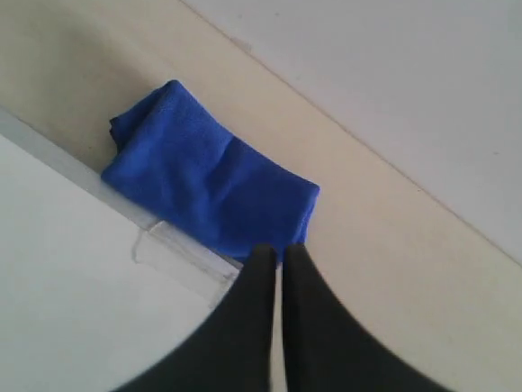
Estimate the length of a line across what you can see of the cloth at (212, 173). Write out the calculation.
Actual size ~ 8.0 cm
Endpoints: (174, 225), (239, 138)
Size in the image = sqrt((239 - 174)**2 + (225 - 138)**2) = 109 px
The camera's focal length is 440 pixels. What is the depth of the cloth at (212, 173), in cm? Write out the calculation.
Depth = focal length * actual size / size in the image = 440 * 8.0 / 109 = 32.3 cm
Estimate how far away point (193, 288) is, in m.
0.321
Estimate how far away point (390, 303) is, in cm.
38.6
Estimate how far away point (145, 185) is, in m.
0.303
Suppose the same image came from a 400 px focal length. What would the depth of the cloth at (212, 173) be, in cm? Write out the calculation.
Depth = focal length * actual size / size in the image = 400 * 8.0 / 109 = 29.4 cm
